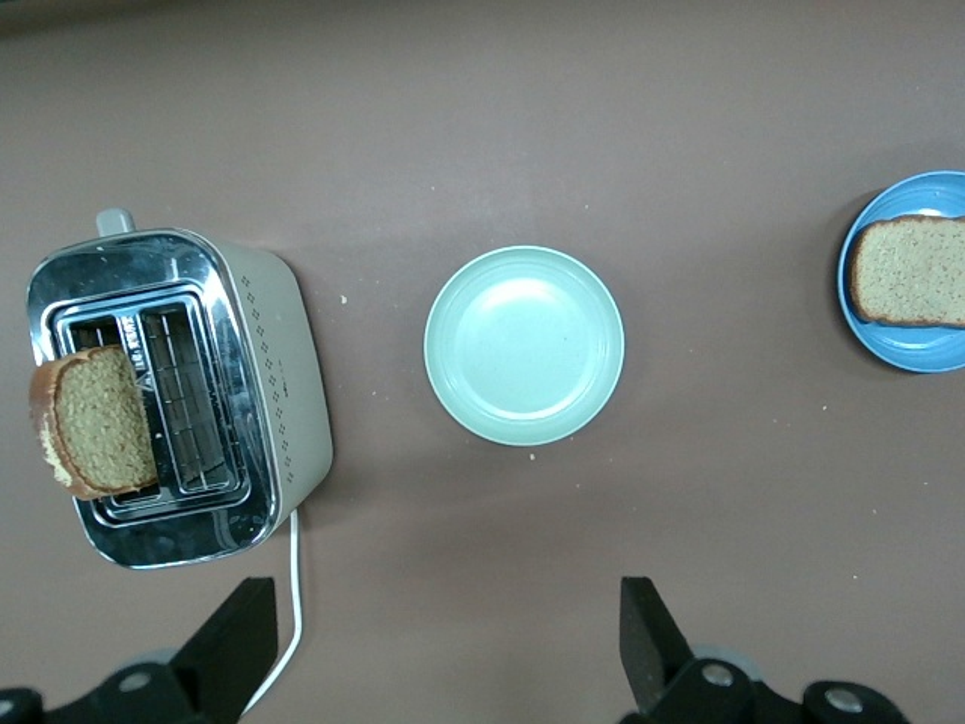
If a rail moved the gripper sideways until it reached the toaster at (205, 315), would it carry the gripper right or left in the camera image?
left
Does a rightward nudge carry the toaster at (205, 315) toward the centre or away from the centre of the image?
toward the centre
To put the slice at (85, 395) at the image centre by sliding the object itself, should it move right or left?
right
